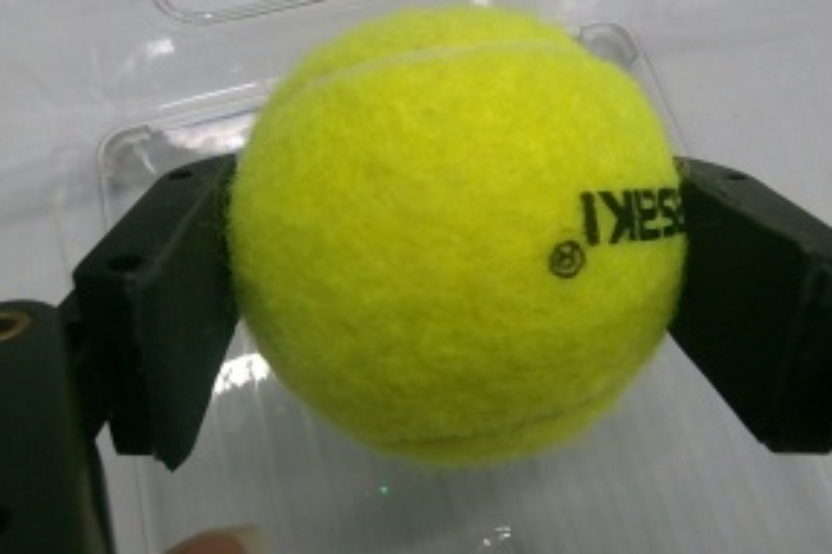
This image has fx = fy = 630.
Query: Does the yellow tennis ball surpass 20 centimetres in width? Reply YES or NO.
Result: NO
